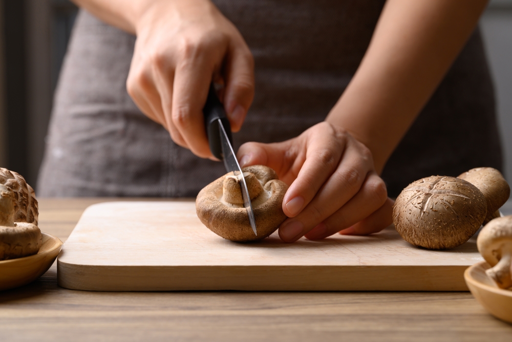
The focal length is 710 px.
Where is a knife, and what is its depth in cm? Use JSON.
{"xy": [225, 145], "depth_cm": 56.8}
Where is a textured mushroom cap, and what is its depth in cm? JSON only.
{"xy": [439, 212], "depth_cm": 47.5}
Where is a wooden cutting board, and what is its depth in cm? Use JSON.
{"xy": [241, 265], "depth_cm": 44.6}
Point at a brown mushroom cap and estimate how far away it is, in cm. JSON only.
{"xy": [232, 209], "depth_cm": 49.7}
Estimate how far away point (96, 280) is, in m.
0.443
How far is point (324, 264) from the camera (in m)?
0.450
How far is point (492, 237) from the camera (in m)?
0.398
